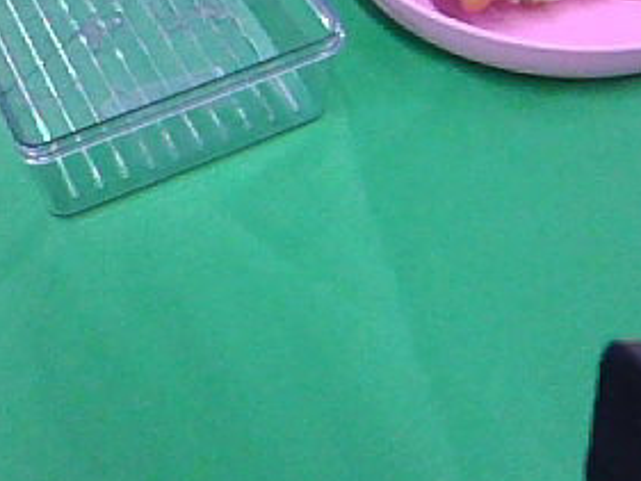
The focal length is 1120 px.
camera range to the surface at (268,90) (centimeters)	43.8
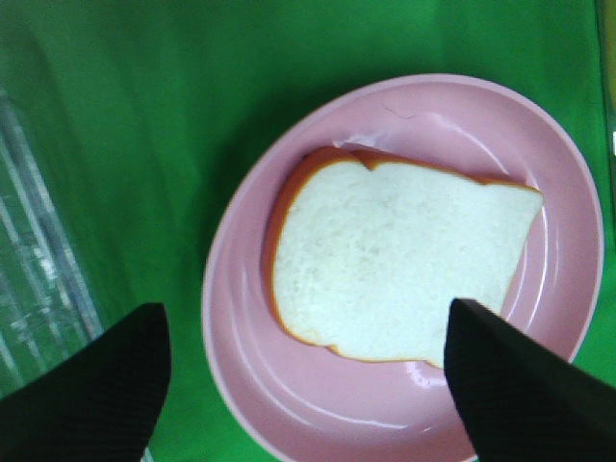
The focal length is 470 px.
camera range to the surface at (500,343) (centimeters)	9.4
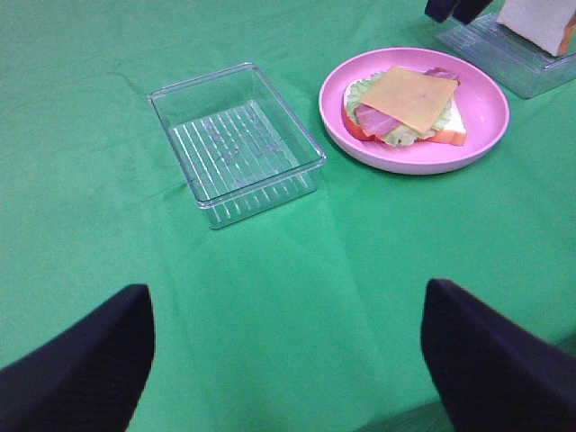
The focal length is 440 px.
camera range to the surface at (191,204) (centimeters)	46.5
